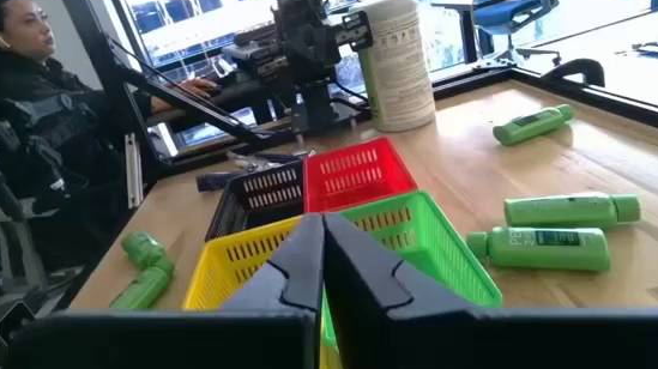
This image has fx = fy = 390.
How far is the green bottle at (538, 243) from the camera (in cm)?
30.0
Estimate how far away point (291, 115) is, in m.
0.816
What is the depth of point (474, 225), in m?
0.387
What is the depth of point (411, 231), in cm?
37.2
